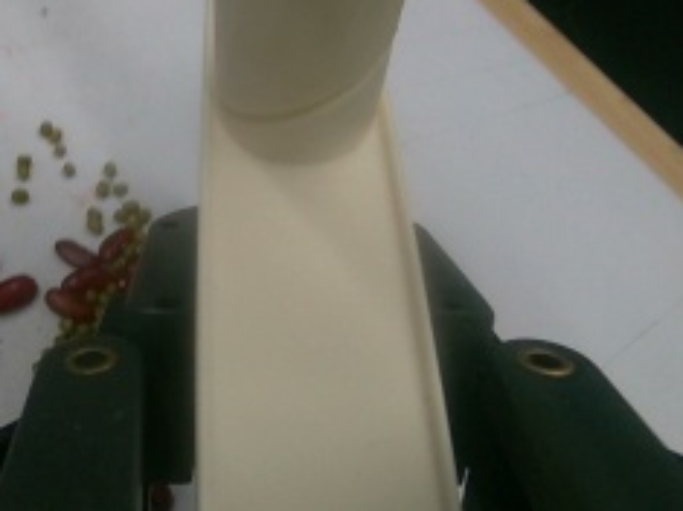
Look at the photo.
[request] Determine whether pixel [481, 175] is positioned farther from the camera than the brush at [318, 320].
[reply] Yes
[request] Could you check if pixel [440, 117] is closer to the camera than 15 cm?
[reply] No
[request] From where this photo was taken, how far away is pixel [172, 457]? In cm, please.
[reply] About 7.4 cm from the camera.
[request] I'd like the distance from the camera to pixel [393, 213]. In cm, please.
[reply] Roughly 9.1 cm.
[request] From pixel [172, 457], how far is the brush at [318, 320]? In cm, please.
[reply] Looks like 2.4 cm.
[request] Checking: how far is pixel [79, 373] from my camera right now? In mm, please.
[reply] 67 mm or so.
